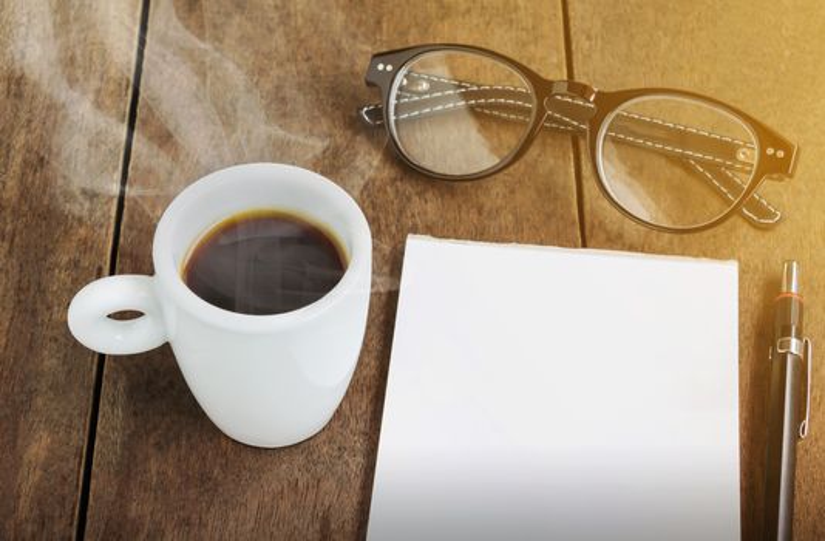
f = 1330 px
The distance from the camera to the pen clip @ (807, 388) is 41 centimeters.
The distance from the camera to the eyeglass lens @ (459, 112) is 45 centimeters.
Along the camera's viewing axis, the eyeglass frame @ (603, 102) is 44 centimeters out.
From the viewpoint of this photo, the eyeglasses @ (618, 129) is 44 centimeters away.
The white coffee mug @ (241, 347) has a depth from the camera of 34 centimeters.
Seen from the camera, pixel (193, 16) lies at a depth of 45 centimeters.
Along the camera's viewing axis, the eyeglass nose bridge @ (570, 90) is 44 centimeters out.
